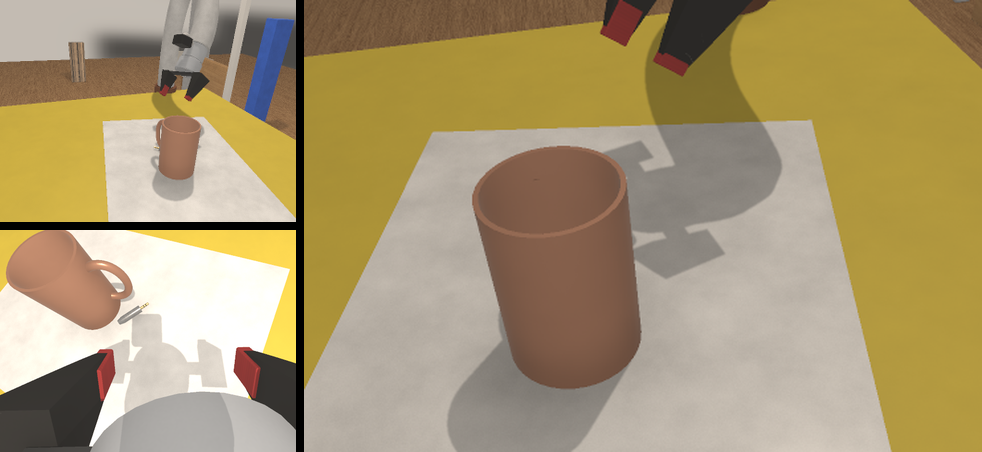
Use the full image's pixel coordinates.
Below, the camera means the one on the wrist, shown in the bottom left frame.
By how much should the gripper move forward to bring its tips level with the plug at pixel column 131, row 314? Answer in centimetres. Number only. -> 13.2
whats the distance to the mug at pixel column 73, row 285 from the gripper fingers
Answer in centimetres. Number only. -> 13.0
Give the horizontal offset in the image from the fingertips to the plug at pixel column 131, row 314. Answer in centimetres. Number only. Positive means left. -> 5.1
